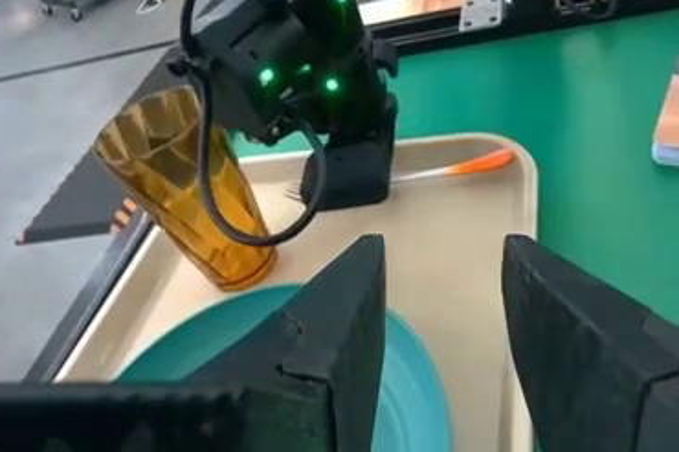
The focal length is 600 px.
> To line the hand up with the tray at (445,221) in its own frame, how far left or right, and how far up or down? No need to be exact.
3 cm right, then 17 cm down
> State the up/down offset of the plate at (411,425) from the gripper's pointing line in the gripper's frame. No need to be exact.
22 cm down
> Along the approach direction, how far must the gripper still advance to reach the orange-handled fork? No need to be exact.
~39 cm
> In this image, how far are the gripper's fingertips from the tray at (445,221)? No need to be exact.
~40 cm
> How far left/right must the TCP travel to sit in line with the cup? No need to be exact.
17 cm left
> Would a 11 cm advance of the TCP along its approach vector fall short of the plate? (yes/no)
yes
